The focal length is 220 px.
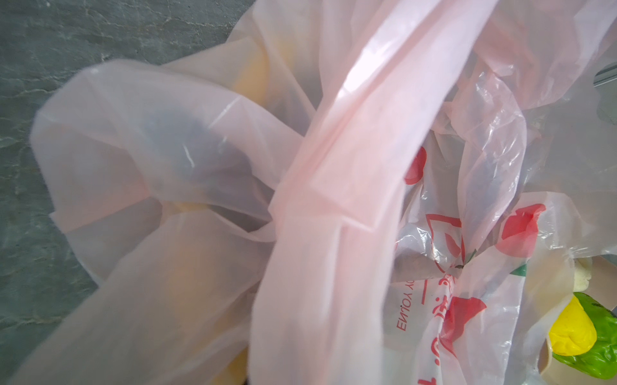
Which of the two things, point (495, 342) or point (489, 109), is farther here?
point (489, 109)

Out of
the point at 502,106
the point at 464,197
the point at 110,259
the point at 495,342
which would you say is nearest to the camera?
the point at 110,259

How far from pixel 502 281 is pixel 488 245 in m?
0.033

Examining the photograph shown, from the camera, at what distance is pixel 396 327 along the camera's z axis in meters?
0.141

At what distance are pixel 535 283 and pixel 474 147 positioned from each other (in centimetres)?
9.7

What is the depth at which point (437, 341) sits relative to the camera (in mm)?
131

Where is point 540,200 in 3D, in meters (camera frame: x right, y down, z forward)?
(0.168, 0.012, 0.156)

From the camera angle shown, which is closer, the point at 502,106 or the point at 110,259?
the point at 110,259

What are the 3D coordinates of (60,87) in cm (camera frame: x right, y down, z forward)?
(-13.6, -4.9, 11.8)

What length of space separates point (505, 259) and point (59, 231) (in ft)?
0.889

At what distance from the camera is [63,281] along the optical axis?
106 millimetres

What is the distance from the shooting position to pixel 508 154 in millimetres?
163

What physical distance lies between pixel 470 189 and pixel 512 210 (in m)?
0.030

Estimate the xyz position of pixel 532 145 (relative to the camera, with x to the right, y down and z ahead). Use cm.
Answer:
(16.6, -2.6, 15.9)

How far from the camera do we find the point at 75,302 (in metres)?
0.107

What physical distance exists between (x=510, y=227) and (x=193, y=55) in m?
0.258

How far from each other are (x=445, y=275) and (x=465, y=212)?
5.8 cm

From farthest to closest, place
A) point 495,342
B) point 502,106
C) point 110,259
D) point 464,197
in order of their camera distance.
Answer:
point 464,197
point 502,106
point 495,342
point 110,259

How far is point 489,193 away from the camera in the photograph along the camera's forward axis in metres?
0.173

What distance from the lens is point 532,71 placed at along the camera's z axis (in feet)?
0.447

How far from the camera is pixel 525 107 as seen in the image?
0.151m

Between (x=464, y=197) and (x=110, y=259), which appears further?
(x=464, y=197)

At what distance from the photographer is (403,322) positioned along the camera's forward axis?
5.60 inches
